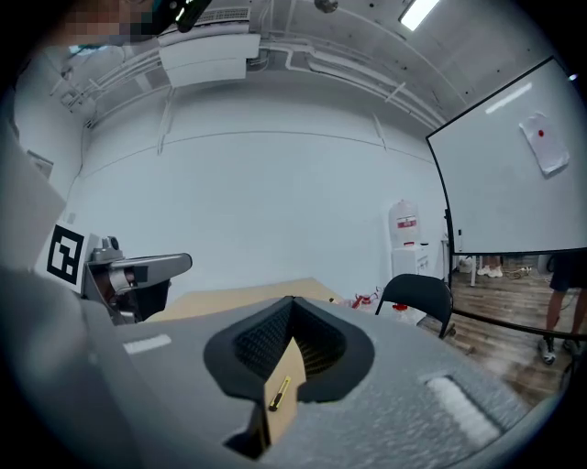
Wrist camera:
**Question:** Is it the point at (374,198) or the point at (269,176) that's closer to the camera? Answer in JSON.
**Answer:** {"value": "point at (269,176)"}

**Question:** Checking: how far is the point at (281,122) from the point at (261,244) (mm)? Answer in JSON.
**Answer:** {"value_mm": 1149}

**Question:** What is the direct line distance between the point at (374,198) and the point at (302,186) (mm)? Answer in JSON.
**Answer:** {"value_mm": 757}

**Question:** What's the depth to the point at (302,186) (mm)? Answer in JSON.
**Answer:** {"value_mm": 1111}

**Question:** At what distance from the camera does the point at (314,240) appear (mm)? Answer in JSON.
**Answer:** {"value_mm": 1096}

